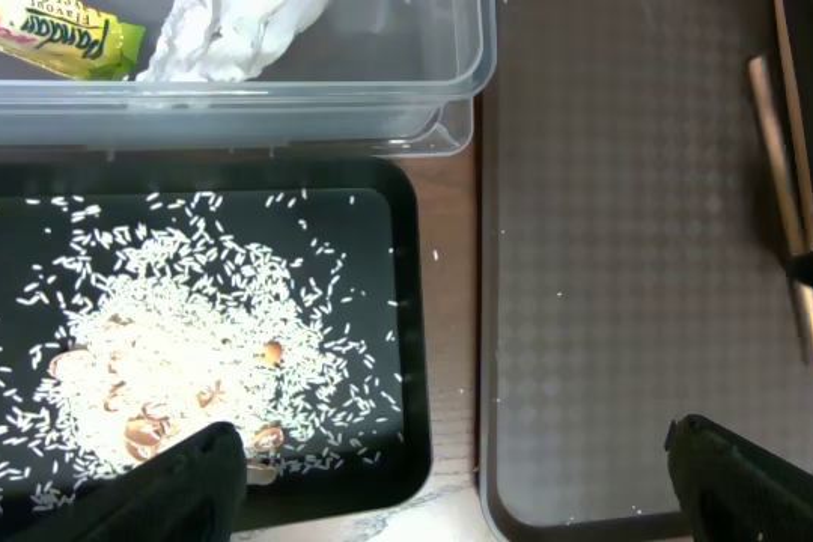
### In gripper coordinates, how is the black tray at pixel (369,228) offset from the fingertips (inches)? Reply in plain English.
The hand-frame displacement from the fingertips to the black tray at pixel (369,228) is 1.9 in to the left, 1.3 in down and 8.1 in forward.

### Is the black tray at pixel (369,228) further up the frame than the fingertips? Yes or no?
Yes.

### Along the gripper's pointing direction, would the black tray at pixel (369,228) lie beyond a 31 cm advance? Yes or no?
no

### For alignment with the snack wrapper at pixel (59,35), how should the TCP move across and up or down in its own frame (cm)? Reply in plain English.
In the end effector's frame, pointing the fingers straight at the snack wrapper at pixel (59,35) calls for a shift of 19.8 cm to the left and 7.2 cm up.

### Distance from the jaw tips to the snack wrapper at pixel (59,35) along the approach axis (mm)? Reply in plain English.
The axial distance from the jaws to the snack wrapper at pixel (59,35) is 200 mm.

